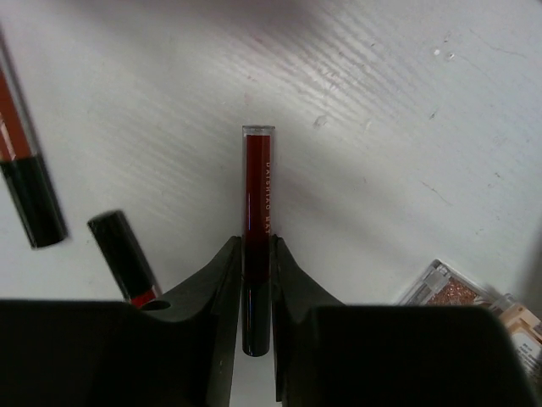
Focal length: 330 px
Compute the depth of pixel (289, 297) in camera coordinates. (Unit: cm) It's 8.3 cm away.
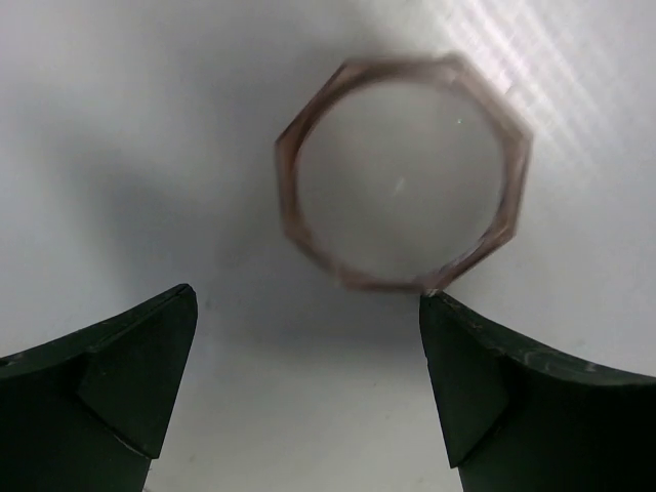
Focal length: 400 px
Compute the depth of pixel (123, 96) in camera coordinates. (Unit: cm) It's 13.1 cm away.
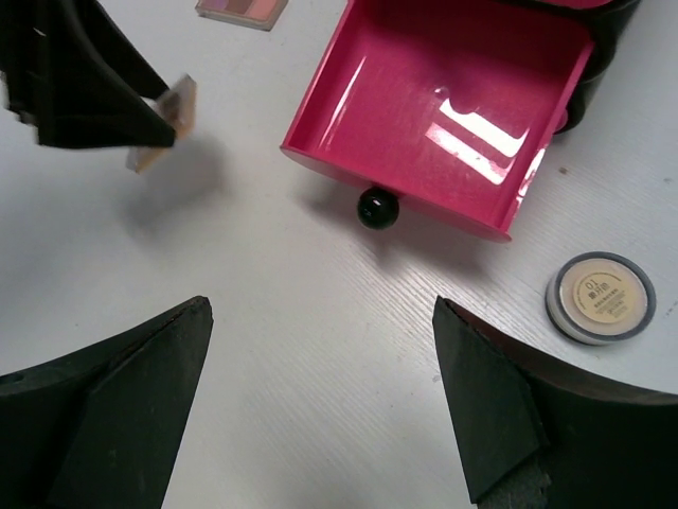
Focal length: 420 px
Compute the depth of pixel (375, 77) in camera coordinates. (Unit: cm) It's 32.2 cm away.
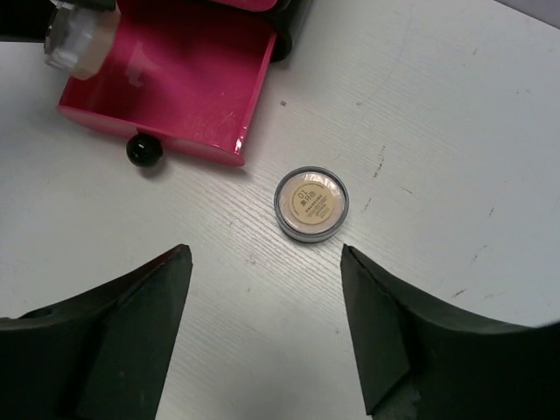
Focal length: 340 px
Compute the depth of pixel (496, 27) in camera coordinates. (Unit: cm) It's 34.6 cm away.
